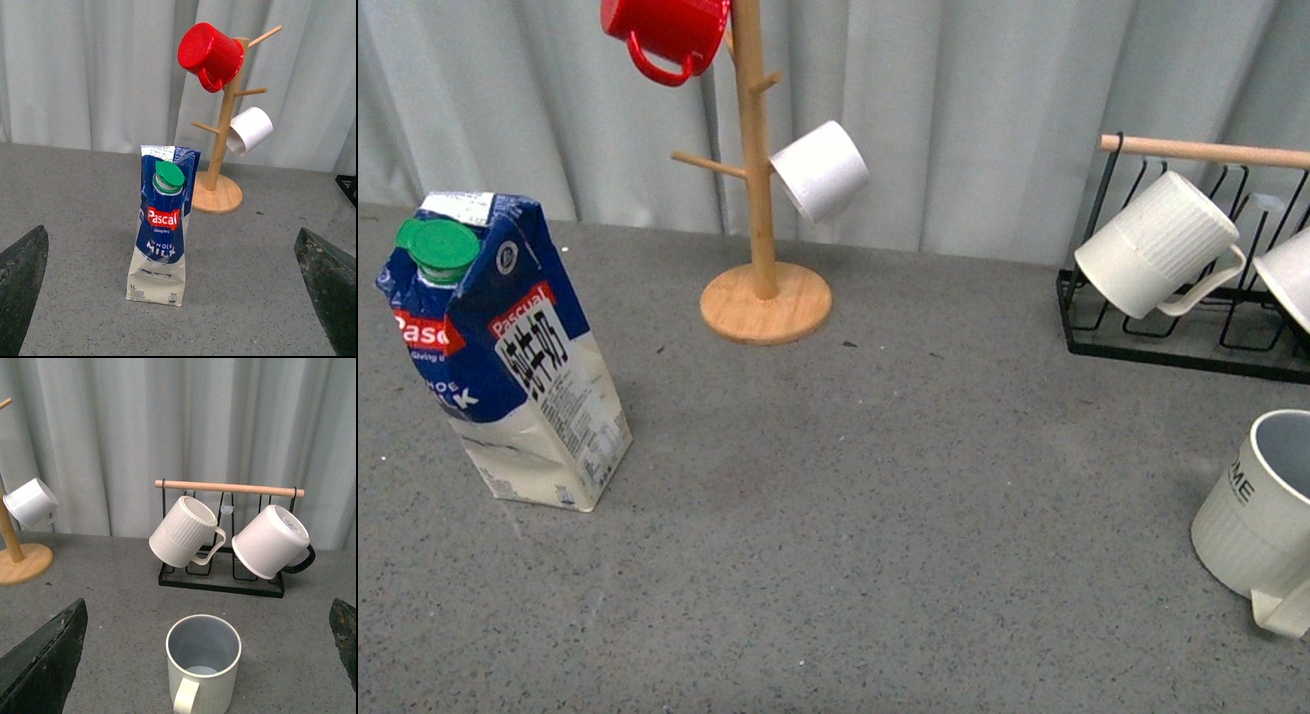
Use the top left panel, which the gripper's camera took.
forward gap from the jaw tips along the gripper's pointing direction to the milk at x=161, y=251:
15.1 cm
